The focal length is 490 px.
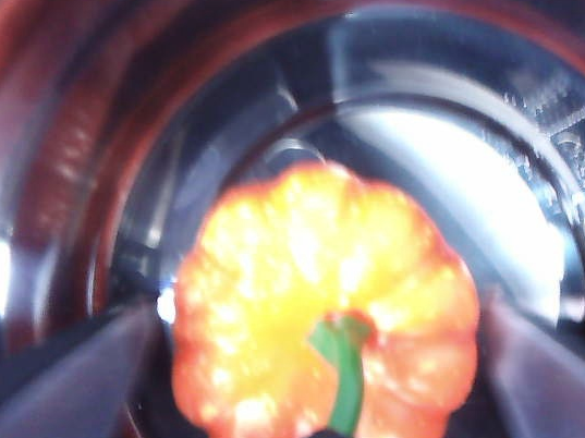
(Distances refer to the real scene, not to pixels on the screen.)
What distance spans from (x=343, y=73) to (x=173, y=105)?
55mm

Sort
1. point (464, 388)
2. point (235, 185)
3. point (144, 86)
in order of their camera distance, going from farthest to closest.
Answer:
1. point (235, 185)
2. point (144, 86)
3. point (464, 388)

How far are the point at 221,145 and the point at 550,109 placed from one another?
0.107 meters

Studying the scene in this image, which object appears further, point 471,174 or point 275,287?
point 471,174

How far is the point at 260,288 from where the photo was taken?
10.9cm

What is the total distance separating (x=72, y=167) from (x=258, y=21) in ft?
0.215

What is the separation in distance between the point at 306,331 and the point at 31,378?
0.051 metres

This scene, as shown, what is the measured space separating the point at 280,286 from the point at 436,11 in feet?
0.311

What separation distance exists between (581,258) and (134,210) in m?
0.148

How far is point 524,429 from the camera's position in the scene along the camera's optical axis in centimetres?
10.7

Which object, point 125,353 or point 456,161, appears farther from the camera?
point 456,161

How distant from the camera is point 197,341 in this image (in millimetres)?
109

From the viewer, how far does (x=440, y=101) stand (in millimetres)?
166

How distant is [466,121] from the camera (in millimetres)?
170

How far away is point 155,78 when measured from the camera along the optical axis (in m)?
0.140

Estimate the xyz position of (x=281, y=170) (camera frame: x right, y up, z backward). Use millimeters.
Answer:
(-4, 16, -163)

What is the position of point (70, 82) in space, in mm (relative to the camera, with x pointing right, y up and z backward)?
(-54, 33, -123)

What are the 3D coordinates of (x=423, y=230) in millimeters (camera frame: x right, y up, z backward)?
(30, -3, -111)

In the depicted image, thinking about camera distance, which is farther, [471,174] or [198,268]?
[471,174]

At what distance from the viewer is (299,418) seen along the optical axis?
10.5 centimetres

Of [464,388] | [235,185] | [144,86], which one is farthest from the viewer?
[235,185]

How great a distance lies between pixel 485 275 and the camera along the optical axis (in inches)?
6.75

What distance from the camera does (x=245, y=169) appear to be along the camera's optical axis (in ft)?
0.526
